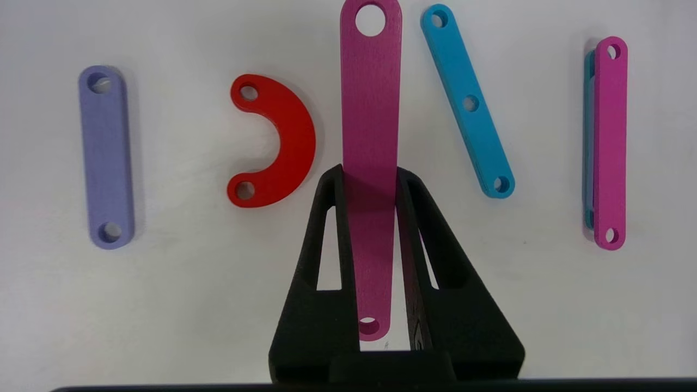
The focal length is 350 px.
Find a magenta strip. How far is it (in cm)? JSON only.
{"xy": [371, 109], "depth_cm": 11.2}
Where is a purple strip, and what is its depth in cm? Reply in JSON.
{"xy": [106, 157], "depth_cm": 16.7}
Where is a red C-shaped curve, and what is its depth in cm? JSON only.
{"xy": [298, 141], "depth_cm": 18.5}
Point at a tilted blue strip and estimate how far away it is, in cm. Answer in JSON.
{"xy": [468, 100], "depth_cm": 20.6}
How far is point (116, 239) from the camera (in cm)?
17.2
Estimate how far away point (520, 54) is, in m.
0.218
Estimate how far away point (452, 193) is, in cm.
20.7
